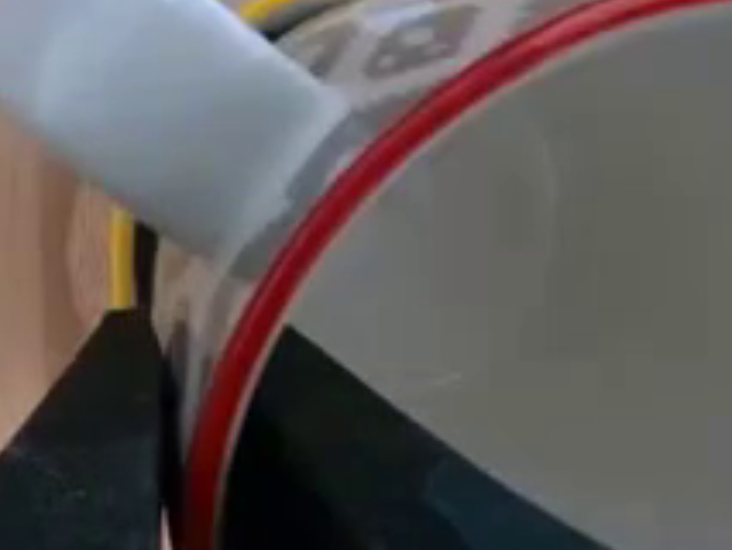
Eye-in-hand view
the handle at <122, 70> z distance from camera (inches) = 3
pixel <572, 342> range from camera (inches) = 6
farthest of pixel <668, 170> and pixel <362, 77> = pixel <668, 170>
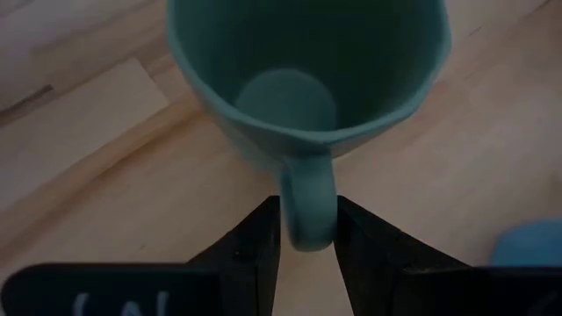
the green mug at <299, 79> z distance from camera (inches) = 6
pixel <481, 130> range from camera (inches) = 8
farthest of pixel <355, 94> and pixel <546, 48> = pixel <546, 48>
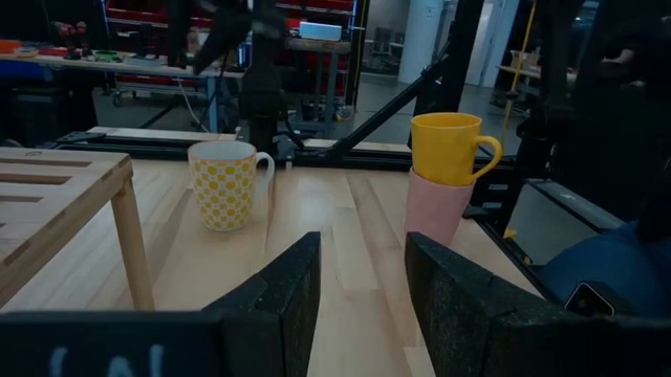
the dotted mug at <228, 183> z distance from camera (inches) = 17
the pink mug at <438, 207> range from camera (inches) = 18
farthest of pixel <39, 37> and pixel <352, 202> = pixel <39, 37>
